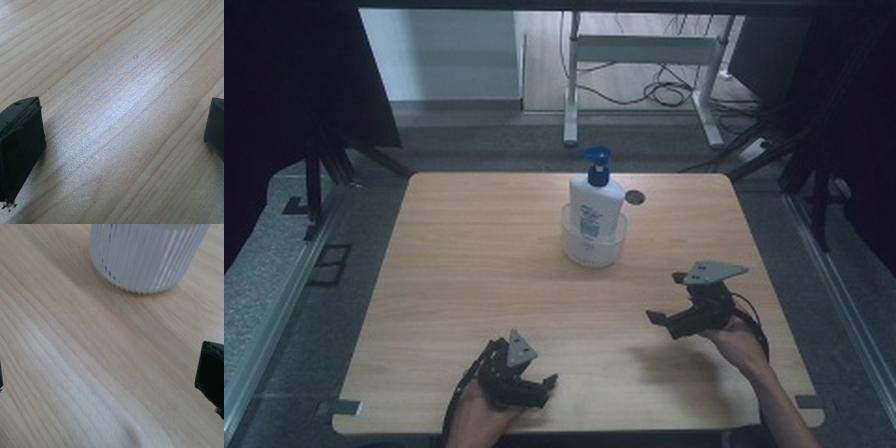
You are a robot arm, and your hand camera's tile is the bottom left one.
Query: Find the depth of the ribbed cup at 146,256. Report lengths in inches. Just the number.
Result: 7.9
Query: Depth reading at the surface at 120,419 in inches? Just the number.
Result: 6.2
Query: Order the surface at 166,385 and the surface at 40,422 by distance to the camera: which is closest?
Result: surface at 40,422
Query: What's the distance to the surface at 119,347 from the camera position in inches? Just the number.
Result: 7.7
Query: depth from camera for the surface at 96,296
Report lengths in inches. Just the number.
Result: 9.2
